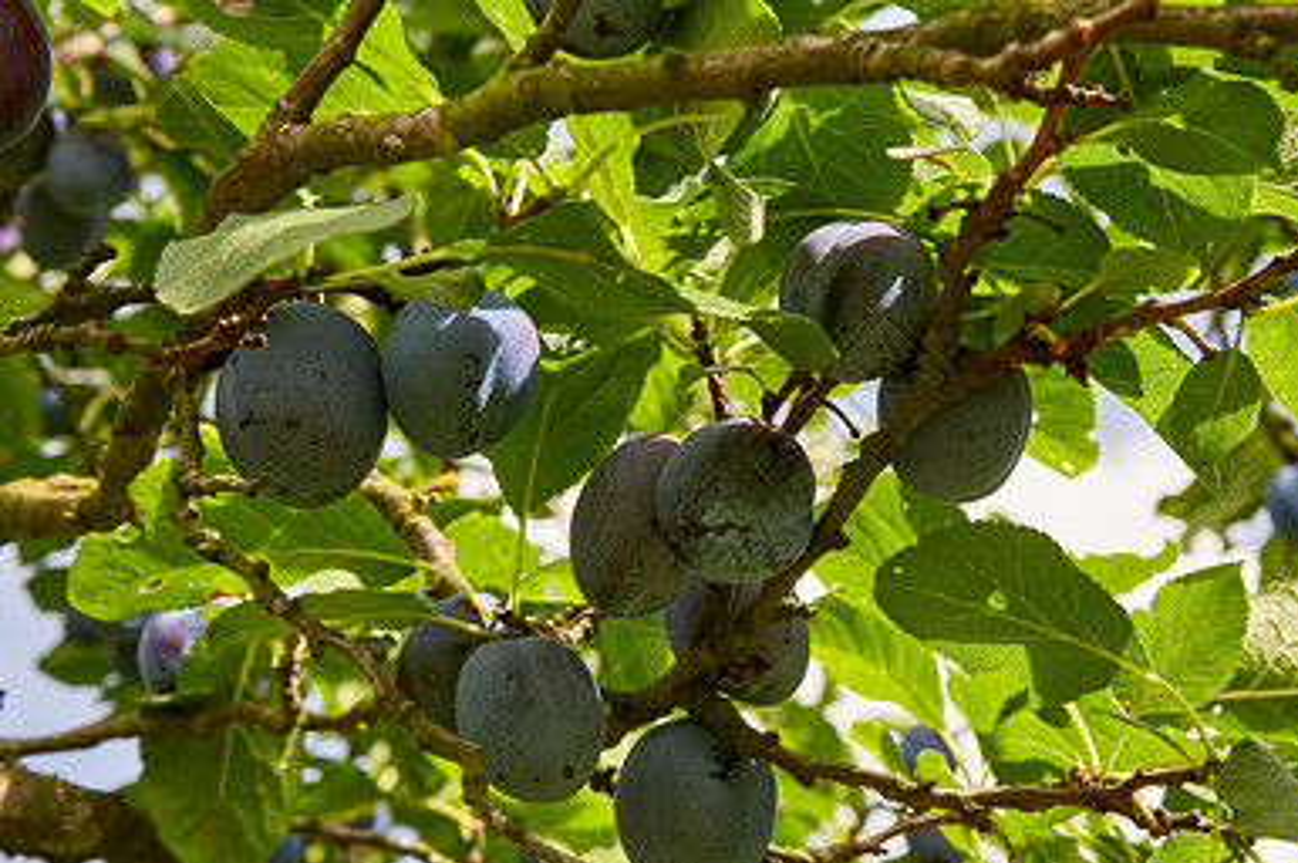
| the green leaf located at (1009, 605) camera range | 552 mm |
| the ripe purple plum located at (305, 406) physical width | 36 mm |
| the ripe purple plum located at (305, 406) → the green leaf located at (1009, 605) length | 169 mm |
